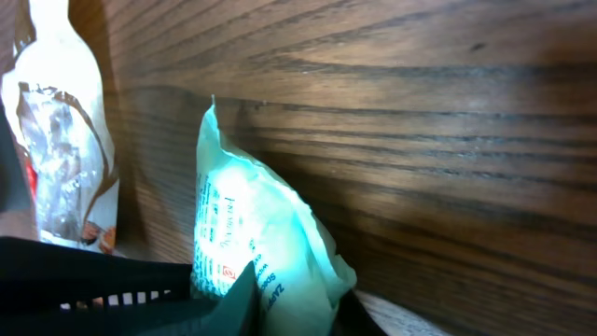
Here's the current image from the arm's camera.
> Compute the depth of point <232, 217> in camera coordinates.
Roughly 9.4cm.
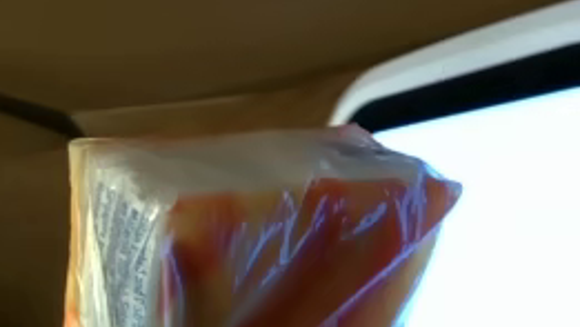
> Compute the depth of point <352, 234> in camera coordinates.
Roughly 9.5cm.
